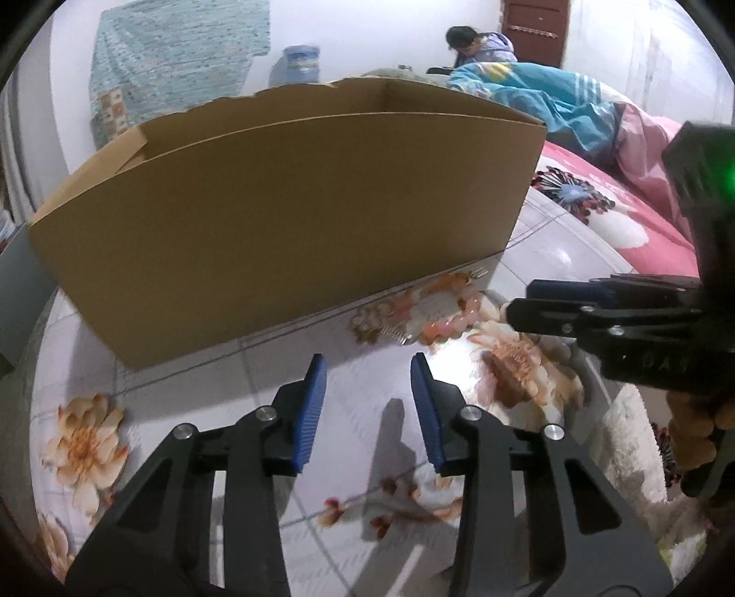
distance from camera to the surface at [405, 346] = 15.8cm
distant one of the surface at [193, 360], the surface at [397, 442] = The surface at [193, 360]
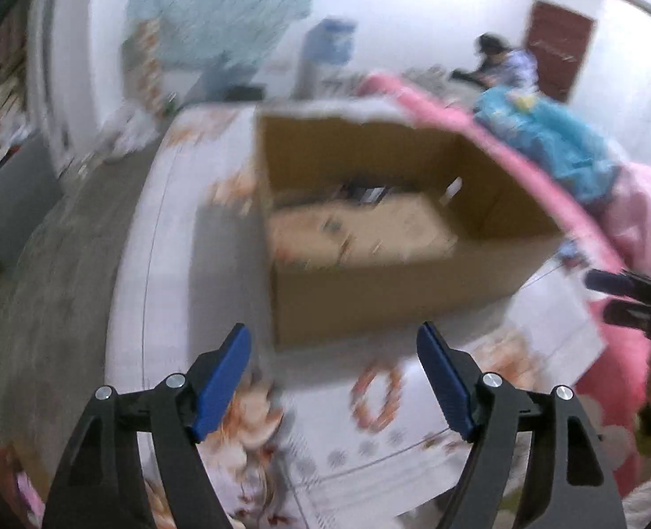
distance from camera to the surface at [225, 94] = 145.1cm
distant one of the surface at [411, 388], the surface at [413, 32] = The surface at [413, 32]
